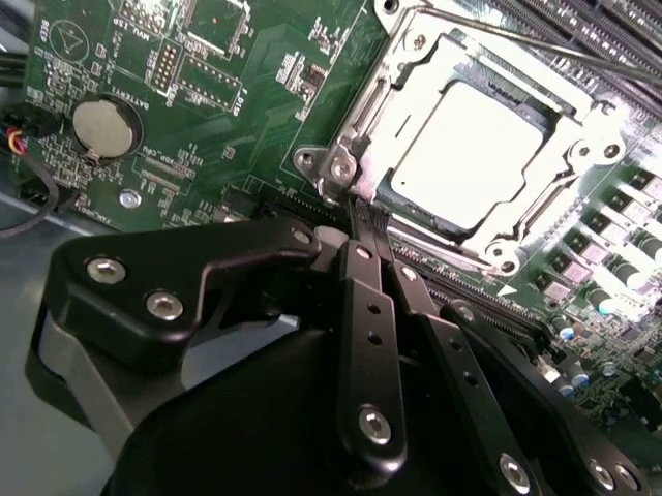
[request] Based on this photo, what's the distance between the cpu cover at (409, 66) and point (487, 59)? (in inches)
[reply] 1.0 inches
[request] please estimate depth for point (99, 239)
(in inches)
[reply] 3.1 inches
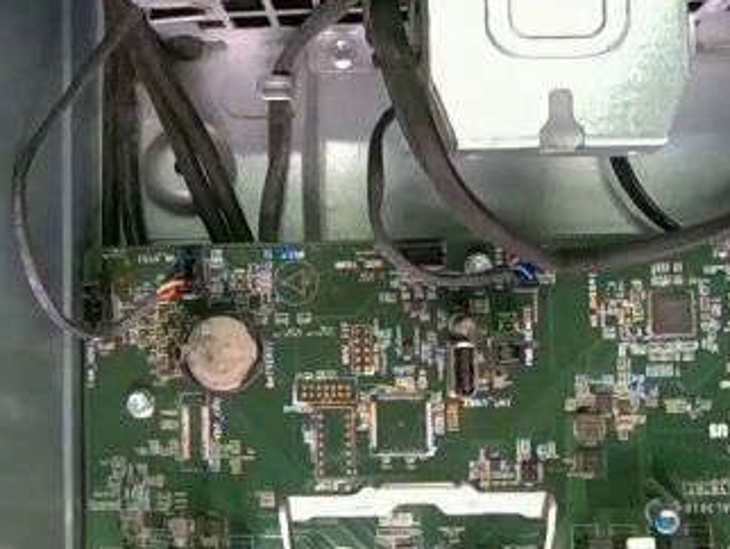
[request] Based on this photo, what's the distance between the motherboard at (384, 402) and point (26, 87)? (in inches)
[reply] 4.9 inches
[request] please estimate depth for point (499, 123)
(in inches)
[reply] 6.6 inches
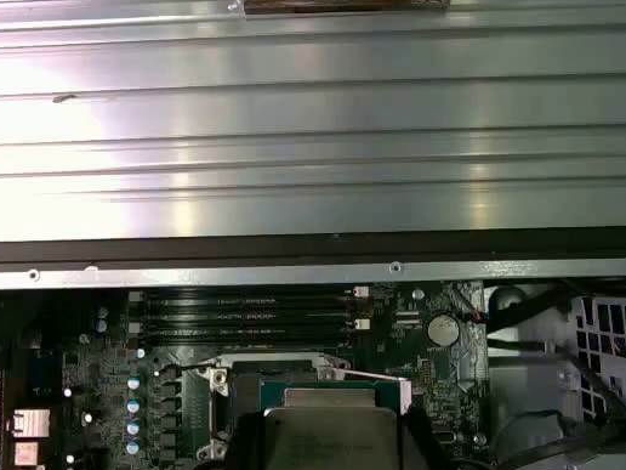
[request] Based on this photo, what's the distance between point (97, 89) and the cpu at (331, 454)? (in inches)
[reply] 13.3 inches
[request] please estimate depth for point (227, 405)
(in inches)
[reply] 12.4 inches
